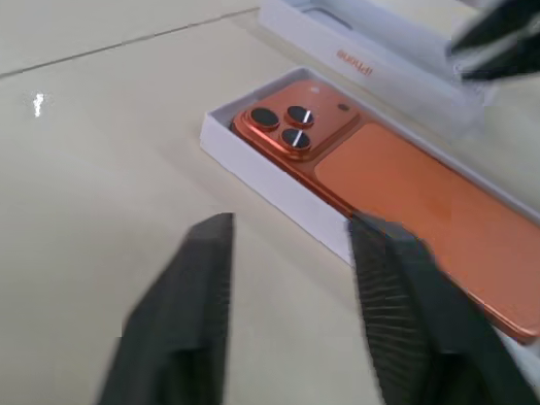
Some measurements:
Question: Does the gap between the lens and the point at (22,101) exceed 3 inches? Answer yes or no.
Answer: yes

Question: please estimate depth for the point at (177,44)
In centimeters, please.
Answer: It's roughly 26.5 centimeters from the lens.

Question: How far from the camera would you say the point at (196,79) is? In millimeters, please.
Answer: About 244 millimeters.

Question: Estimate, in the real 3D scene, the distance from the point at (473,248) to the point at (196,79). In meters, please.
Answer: 0.175 meters or so.

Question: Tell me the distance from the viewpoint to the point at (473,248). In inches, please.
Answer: 7.1 inches from the camera.

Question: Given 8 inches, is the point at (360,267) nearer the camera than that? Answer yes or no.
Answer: yes

